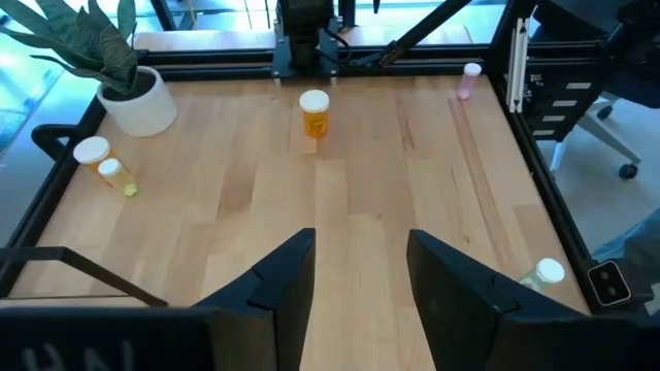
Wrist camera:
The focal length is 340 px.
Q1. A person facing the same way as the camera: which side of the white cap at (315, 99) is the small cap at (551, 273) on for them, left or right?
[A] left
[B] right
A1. B

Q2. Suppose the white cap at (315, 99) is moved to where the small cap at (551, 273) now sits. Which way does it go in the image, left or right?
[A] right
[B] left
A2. A

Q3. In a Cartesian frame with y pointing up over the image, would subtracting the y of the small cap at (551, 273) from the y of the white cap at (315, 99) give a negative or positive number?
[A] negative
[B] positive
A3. B

